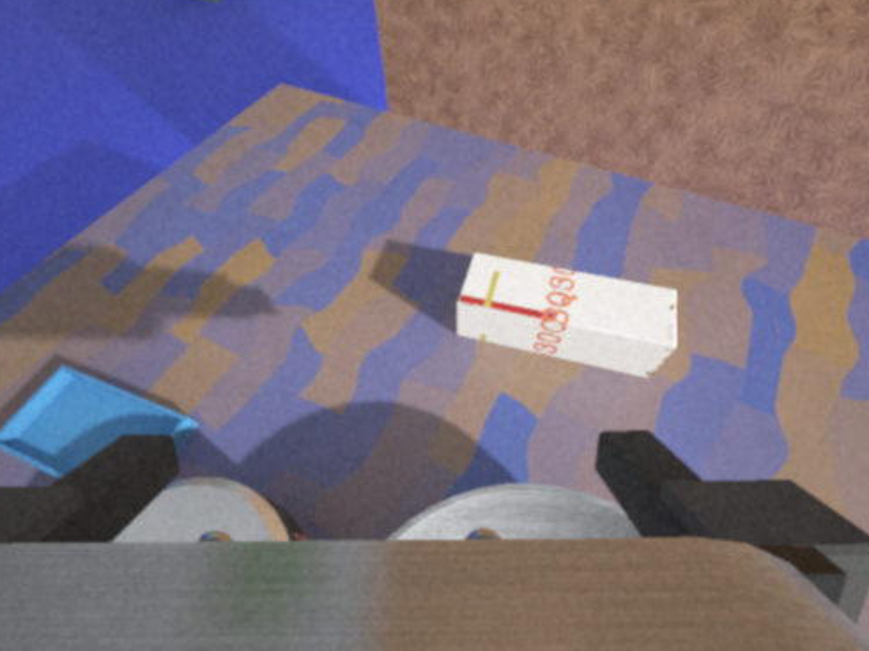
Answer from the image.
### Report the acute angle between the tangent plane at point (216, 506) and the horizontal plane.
0 deg

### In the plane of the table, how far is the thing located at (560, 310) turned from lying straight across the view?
17 deg

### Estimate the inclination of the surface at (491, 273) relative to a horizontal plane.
0 deg

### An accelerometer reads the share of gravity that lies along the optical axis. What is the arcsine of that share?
56 deg

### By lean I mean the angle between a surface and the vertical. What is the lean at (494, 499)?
22 deg

